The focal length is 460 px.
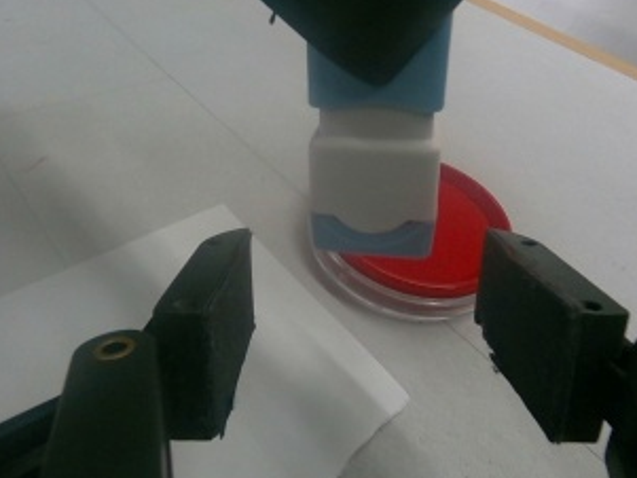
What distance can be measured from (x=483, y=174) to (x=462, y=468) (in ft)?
0.467

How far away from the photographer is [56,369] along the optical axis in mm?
129

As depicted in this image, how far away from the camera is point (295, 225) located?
0.182 metres

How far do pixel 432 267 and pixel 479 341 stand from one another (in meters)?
0.029

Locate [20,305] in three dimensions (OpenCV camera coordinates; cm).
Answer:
(-9.1, 2.0, 14.2)

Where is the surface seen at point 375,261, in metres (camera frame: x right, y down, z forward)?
(0.019, 0.007, 0.156)

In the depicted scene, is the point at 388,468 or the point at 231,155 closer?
the point at 388,468

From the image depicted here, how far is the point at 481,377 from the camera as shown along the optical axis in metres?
0.146

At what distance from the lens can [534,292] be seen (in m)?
0.080

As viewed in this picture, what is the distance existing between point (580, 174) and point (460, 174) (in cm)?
8.8

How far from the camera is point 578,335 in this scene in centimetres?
6.9

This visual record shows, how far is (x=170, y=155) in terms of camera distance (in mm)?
201

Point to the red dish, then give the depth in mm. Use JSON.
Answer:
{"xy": [443, 244], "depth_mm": 168}

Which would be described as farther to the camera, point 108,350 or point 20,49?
point 20,49

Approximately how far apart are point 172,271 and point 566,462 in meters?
0.135

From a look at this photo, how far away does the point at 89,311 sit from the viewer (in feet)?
0.470

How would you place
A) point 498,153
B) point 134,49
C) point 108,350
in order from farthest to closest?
point 134,49
point 498,153
point 108,350

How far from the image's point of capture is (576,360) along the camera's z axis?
7.0cm
